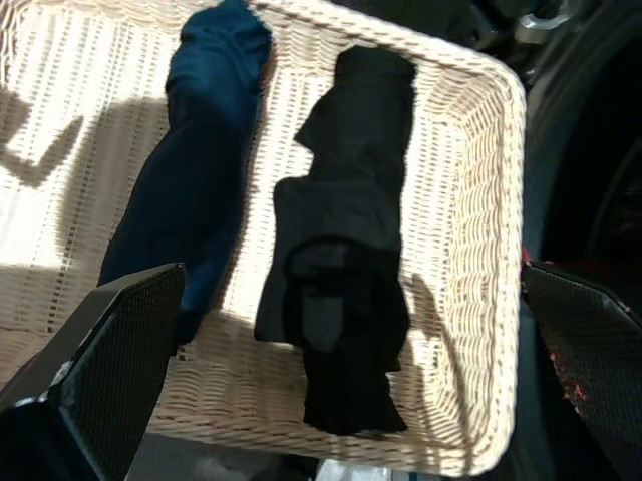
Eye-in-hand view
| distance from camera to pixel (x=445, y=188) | 36.0cm |
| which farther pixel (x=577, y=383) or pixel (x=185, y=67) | pixel (x=185, y=67) |
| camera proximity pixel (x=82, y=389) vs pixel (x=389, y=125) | pixel (x=82, y=389) |
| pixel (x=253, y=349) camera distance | 31.2cm |
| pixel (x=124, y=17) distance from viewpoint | 33.9cm |
